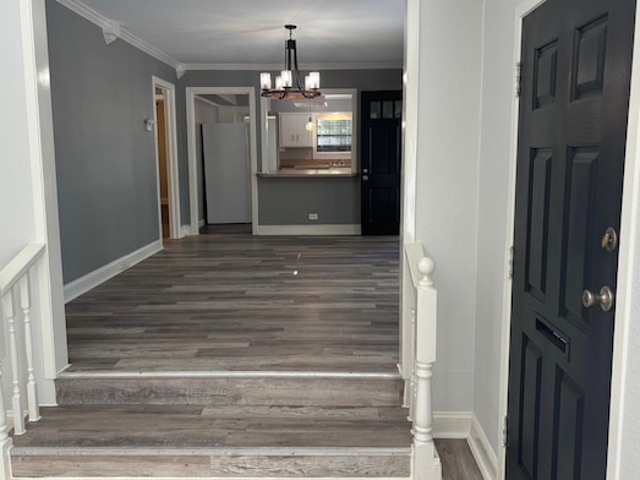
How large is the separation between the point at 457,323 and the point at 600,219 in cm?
138

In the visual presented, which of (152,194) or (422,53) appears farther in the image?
(152,194)

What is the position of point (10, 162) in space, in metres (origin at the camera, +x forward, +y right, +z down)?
(2.57, -1.52, -0.38)

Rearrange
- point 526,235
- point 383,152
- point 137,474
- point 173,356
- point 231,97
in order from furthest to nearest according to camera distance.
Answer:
1. point 231,97
2. point 383,152
3. point 173,356
4. point 137,474
5. point 526,235

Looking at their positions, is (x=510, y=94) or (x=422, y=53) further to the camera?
(x=422, y=53)

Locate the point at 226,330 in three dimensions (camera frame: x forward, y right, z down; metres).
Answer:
(3.43, -0.60, 0.58)

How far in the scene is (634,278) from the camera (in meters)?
1.23

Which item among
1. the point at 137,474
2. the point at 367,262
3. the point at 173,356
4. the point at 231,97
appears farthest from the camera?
the point at 231,97

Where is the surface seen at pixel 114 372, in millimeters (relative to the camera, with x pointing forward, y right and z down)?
(2759, -1073, 692)

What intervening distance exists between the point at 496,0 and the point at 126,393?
260cm

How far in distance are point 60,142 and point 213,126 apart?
15.2 feet

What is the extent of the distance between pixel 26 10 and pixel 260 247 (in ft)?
13.9

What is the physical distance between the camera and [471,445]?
2.64 m

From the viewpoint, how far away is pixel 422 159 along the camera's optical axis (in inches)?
101

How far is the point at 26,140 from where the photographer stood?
2.55 metres

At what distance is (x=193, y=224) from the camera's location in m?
7.60

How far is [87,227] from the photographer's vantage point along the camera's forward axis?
456cm

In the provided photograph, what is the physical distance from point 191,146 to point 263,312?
4.31 meters

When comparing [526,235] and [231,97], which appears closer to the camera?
[526,235]

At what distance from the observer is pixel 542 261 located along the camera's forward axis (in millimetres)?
1784

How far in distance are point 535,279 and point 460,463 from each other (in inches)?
44.5

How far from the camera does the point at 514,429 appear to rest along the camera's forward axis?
209 cm

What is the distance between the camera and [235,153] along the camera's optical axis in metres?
8.70
